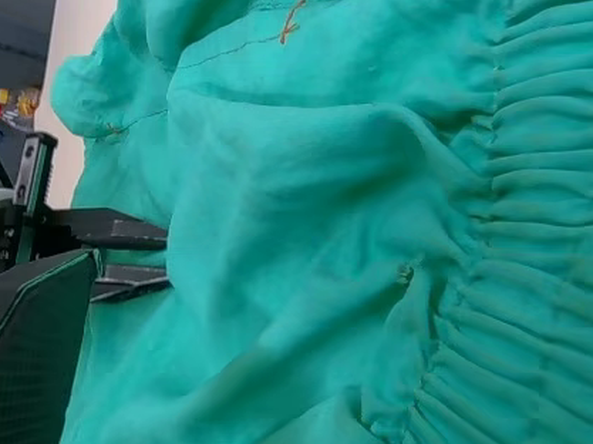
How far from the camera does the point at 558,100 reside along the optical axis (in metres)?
0.073

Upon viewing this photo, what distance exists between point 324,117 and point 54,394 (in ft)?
0.205

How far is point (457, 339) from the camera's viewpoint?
0.080 meters

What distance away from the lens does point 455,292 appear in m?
0.083

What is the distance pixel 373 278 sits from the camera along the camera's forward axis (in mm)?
96

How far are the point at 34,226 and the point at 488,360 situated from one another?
218 millimetres

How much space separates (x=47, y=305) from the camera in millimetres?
80

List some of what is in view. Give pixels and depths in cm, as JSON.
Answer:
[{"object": "elastic waistband", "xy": [524, 242], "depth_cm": 7.6}]

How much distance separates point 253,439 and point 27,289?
58mm

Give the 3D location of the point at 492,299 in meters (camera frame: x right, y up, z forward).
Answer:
(0.027, -0.011, 0.078)

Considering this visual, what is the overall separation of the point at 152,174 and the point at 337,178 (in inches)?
5.55

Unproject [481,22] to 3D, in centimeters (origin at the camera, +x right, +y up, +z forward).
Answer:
(2.8, 3.1, 8.6)

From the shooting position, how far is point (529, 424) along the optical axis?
0.076m

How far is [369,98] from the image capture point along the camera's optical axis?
9.8 centimetres

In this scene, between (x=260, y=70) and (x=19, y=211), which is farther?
(x=19, y=211)

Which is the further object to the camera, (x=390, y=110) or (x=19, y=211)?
(x=19, y=211)

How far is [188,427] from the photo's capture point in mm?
126
